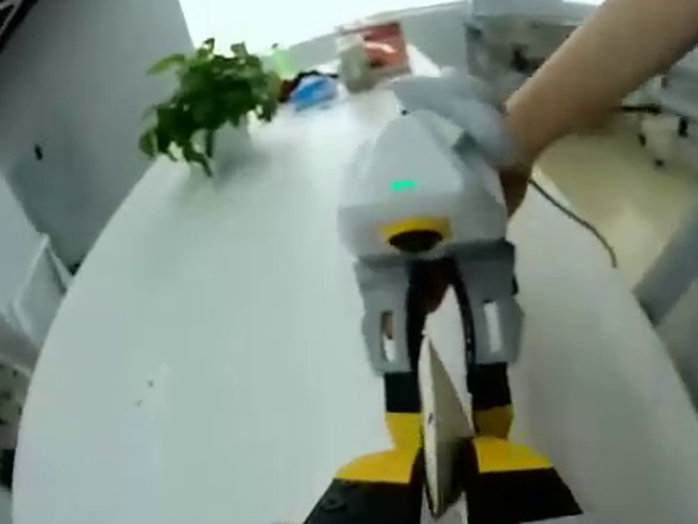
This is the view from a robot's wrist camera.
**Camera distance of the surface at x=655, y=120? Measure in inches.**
66.2 in

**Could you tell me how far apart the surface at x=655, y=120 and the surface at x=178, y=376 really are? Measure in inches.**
122.1 in

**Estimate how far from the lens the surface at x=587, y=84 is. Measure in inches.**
6.6 in

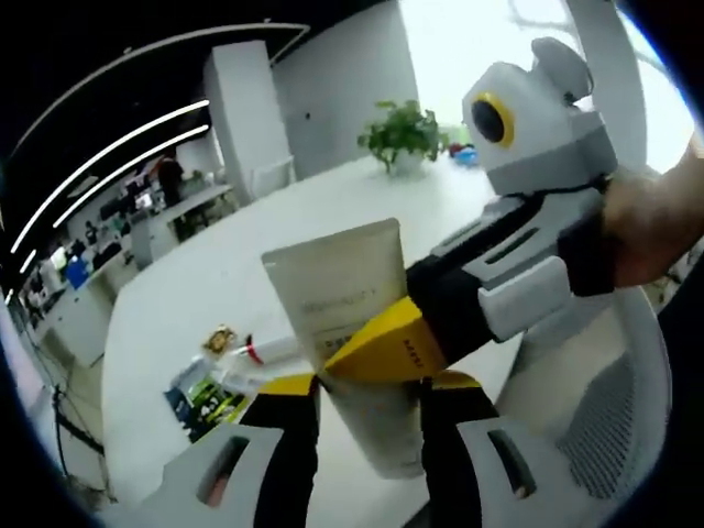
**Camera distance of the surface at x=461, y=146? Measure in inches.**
43.7 in

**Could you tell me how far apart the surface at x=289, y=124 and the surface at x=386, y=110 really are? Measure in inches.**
70.9 in

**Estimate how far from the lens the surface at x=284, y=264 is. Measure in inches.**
3.2 in

